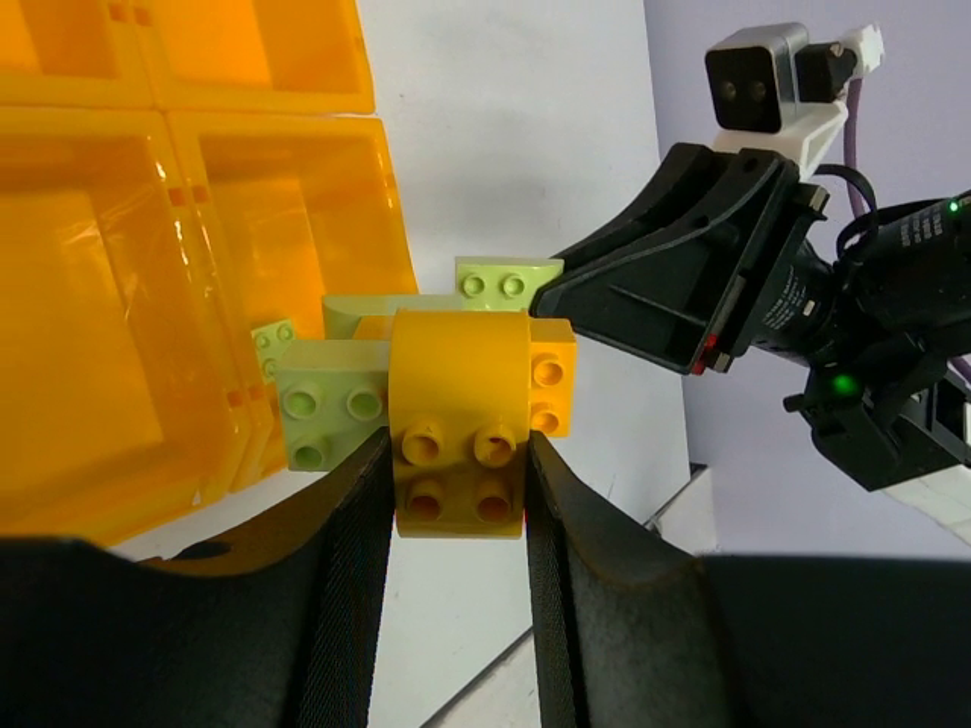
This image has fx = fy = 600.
If you moved straight from the lens to each object at the same pace, which trip, to the yellow lego located at (x=460, y=363) or the lime green studded brick located at (x=493, y=284), would be quicker?
The yellow lego

If an editor dragged the two together until they overlapped, respecting occlusion by depth, which of the yellow lego located at (x=460, y=363) or the lime green studded brick located at (x=493, y=284) would get covered?
The lime green studded brick

